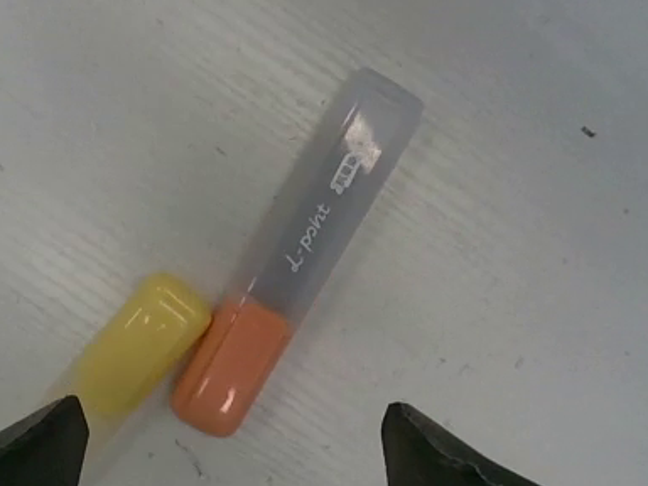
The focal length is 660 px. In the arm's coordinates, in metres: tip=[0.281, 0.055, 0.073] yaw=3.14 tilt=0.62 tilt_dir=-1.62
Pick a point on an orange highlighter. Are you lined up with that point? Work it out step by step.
Orange highlighter: at (363, 135)
Going straight down, the gripper lands at: (234, 352)
Gap right in the picture ≈ 0.039 m
Gap up in the picture ≈ 0.062 m
Picture right, in the arm's axes = (cos(yaw), sin(yaw)) = (cos(3.14), sin(3.14)) = (-1.000, 0.002)
Picture up, in the arm's axes = (-sin(yaw), cos(yaw)) = (-0.002, -1.000)
Move = gap right · picture right + gap up · picture up = 0.039 · (-1.000, 0.002) + 0.062 · (-0.002, -1.000) = (-0.039, -0.062) m
Goal = tip + move = (0.281, 0.055) + (-0.039, -0.062) = (0.242, -0.007) m
Distance to move = √((-0.039)² + (-0.062)²) = 0.073 m
Lined up (within 0.02 m)? 0.073 ≥ 0.02, so no
